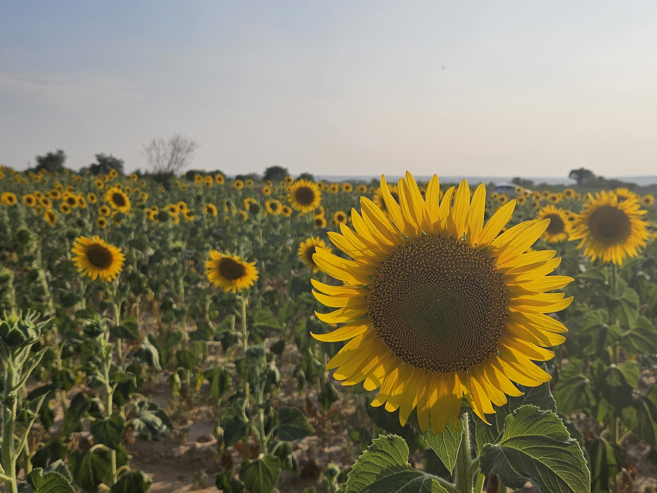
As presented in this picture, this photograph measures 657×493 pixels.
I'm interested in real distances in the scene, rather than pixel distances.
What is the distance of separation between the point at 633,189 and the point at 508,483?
5637 cm

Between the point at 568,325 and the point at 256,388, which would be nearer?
the point at 256,388

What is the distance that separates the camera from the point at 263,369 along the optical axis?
4.05m

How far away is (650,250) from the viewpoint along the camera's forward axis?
5779 mm

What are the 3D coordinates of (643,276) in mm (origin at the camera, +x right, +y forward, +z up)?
(4420, 6659, -429)

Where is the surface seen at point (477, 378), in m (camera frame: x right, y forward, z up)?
(0.48, 1.61, -0.43)

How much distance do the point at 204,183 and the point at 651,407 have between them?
18.8 metres

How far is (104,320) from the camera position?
431cm

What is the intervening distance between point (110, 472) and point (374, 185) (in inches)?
857

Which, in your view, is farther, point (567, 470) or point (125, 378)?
point (125, 378)

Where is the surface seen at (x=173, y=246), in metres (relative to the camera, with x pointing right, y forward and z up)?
(-2.28, 8.24, 0.00)

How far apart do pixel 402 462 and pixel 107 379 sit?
3.18 meters

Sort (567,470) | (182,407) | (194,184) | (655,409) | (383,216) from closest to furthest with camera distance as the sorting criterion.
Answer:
(567,470)
(383,216)
(655,409)
(182,407)
(194,184)

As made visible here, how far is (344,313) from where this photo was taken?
1696mm

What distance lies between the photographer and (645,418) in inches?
137

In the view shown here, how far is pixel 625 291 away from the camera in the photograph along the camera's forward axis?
4.34 m

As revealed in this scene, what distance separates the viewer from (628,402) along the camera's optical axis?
3435mm

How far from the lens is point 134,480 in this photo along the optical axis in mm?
3842

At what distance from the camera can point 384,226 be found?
163 cm

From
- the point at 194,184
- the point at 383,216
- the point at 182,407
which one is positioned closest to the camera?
the point at 383,216

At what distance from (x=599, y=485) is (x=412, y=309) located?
2622 millimetres

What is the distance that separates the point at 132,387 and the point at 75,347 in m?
0.57

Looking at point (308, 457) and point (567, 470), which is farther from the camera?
point (308, 457)
